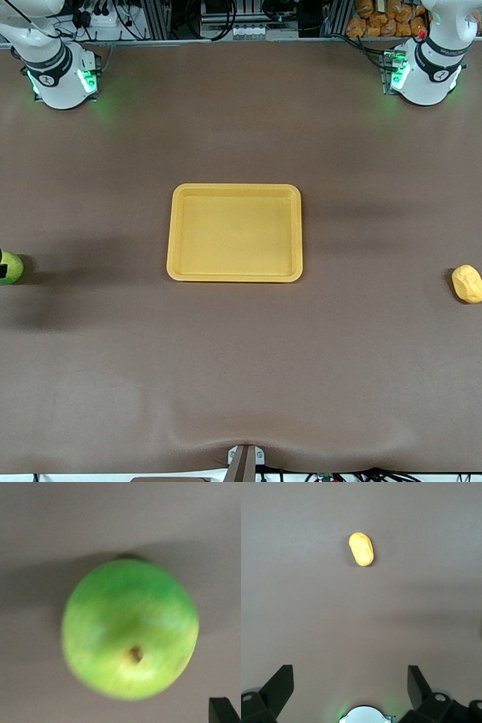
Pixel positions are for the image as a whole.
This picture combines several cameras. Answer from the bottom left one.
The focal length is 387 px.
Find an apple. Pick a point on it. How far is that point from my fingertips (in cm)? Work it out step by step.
Where the fingertips would meet: at (95, 705), depth ≈ 16.4 cm
Apple: at (132, 627), depth ≈ 21.0 cm
Ahead = object depth - fingertip depth = 21.0 - 16.4 = 4.6 cm
Right of the fingertips ≈ 1.7 cm
Down from the fingertips ≈ -2.6 cm
Distance = √(ahead² + right² + down²) = √(4.6² + 1.7² + (-2.6)²) = 5.6 cm
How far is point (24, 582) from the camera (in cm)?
25.8
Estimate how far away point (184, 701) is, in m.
0.311
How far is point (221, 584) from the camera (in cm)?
26.4
